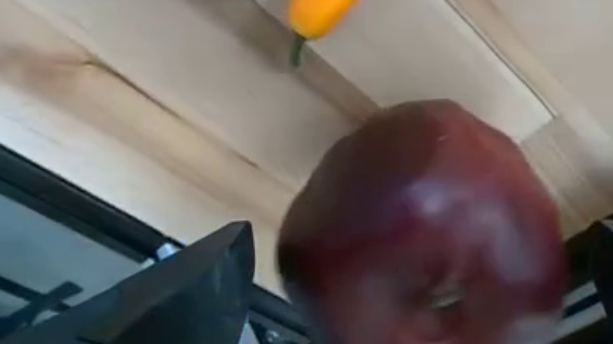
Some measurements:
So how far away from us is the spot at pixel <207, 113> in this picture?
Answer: 0.157 meters.
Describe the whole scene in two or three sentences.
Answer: A large dark red apple is close to the camera, between the dark fingers of a gripper. Behind it is a pale wooden surface, with part of an orange pepper with a green stem at the top edge. A dark frame or rail is visible at the lower left.
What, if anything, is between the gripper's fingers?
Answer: A dark red apple is between the gripper's fingers, though it isn't clear whether they are touching it.
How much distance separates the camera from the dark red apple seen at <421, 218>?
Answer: 0.094 meters.
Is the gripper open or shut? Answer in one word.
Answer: Open
